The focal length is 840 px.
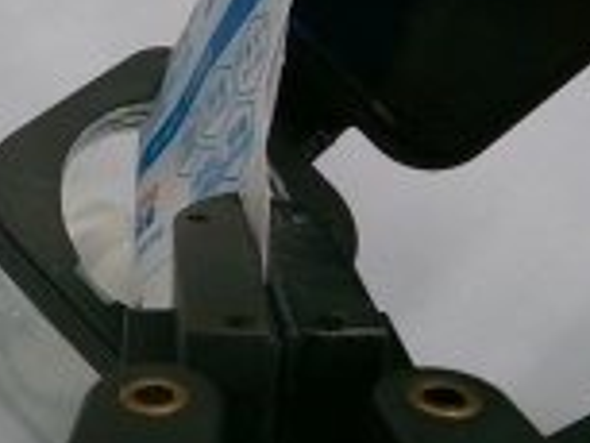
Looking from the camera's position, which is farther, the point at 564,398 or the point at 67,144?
the point at 564,398

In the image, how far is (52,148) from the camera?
0.582 ft

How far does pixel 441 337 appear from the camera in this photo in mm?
314

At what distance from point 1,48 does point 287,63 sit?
12.2 cm

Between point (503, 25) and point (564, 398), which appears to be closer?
point (503, 25)

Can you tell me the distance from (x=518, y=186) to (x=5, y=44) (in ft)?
0.711

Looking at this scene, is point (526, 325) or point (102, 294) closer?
point (102, 294)

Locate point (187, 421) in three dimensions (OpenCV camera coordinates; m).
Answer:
(-0.009, 0.017, 0.070)

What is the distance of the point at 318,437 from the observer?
8.6 centimetres

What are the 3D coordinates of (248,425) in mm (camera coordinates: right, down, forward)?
(-5, 20, 83)

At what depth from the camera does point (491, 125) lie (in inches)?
7.78

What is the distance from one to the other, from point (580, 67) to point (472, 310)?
0.511ft

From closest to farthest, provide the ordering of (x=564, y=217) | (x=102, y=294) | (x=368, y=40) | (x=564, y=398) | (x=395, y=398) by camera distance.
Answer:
(x=395, y=398)
(x=102, y=294)
(x=368, y=40)
(x=564, y=398)
(x=564, y=217)

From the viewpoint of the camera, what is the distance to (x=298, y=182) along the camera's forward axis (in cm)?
20.5

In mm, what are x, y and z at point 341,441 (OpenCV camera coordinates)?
(4, 22, 86)

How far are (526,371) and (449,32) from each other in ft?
0.564

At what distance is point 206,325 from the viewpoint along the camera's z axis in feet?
0.272

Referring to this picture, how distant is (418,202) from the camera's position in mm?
339

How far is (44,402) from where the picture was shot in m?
0.210

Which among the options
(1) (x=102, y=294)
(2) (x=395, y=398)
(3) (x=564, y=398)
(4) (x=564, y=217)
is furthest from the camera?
(4) (x=564, y=217)

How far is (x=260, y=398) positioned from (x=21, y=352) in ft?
0.431

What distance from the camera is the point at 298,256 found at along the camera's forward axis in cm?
10.3

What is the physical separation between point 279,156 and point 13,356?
8.3 cm
